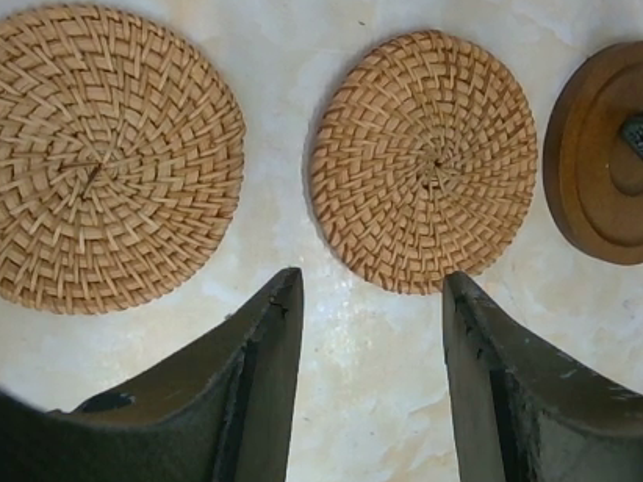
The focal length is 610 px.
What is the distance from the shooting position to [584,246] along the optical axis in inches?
11.38

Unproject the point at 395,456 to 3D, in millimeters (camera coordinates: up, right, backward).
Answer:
(-97, 34, -278)

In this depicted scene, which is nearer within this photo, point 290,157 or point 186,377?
point 186,377

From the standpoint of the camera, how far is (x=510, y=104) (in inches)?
10.04

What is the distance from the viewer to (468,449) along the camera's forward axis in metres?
0.104

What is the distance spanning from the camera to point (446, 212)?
25.5cm

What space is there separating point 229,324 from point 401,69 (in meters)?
0.154

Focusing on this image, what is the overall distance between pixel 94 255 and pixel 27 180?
0.103ft

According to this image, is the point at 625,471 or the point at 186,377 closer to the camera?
the point at 625,471

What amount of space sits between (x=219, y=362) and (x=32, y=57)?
140 mm

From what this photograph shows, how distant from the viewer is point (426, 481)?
28.8cm

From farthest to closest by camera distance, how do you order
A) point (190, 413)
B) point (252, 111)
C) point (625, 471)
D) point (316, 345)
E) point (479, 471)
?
1. point (316, 345)
2. point (252, 111)
3. point (479, 471)
4. point (190, 413)
5. point (625, 471)

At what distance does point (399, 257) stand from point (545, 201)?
0.083 metres

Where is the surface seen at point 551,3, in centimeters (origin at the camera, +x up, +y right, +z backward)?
(10.5, 10.2, -25.9)

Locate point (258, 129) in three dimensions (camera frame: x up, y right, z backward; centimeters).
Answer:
(4.1, -2.2, -22.3)

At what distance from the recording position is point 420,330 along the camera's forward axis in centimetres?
26.9

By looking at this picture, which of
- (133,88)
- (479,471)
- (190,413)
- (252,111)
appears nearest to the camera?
(190,413)

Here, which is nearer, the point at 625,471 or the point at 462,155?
the point at 625,471

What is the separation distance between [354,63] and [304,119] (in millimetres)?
29

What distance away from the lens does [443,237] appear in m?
0.257

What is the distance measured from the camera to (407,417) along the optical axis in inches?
10.88

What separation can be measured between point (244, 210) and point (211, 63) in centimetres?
5.4

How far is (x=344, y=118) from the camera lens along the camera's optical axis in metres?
0.228
